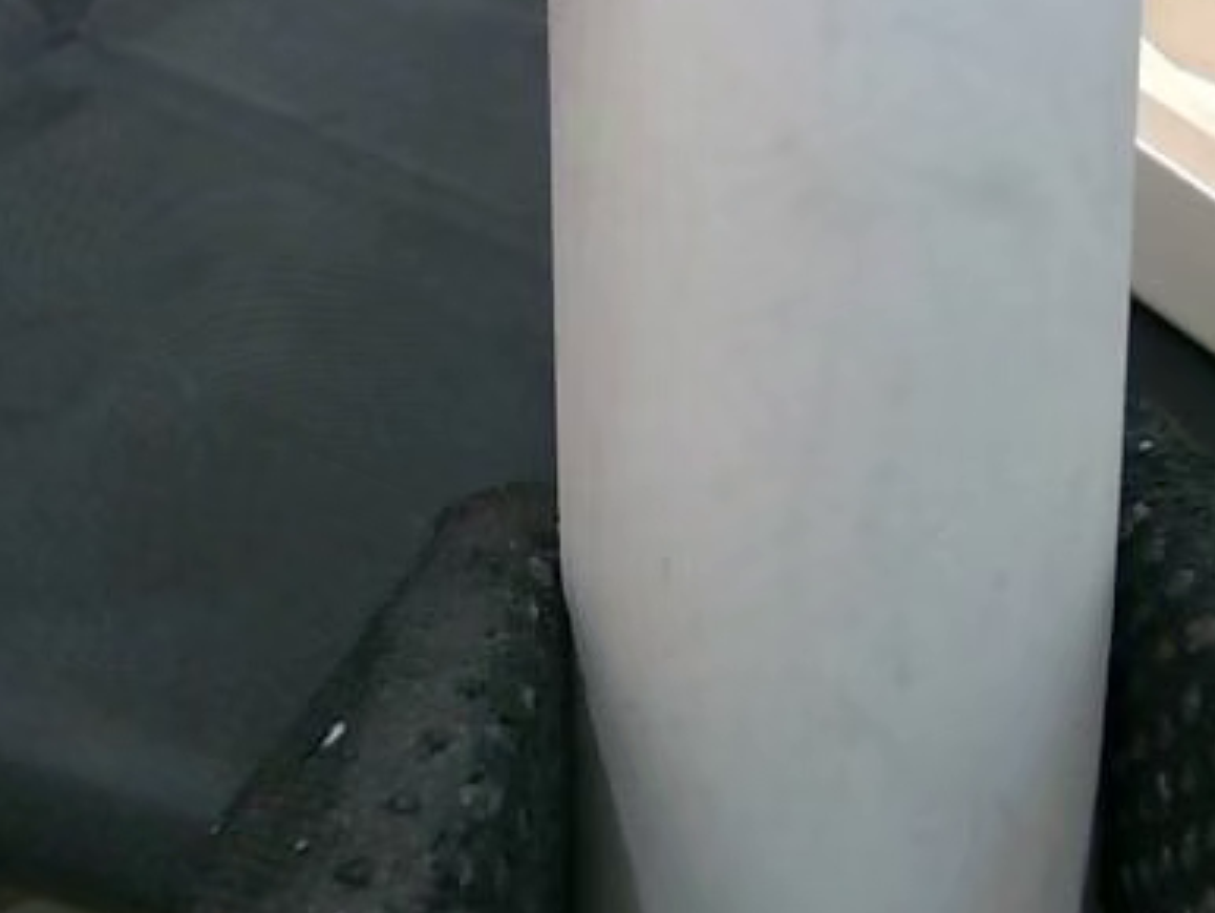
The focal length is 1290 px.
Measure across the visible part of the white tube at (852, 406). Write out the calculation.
Actual size ~ 3.2 cm
Edge pixels: (561, 406), (1118, 406)
Apparent size = 1118 - 561 = 557 px
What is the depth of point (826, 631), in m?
0.068
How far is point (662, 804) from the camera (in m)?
0.072
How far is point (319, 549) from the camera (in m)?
0.204
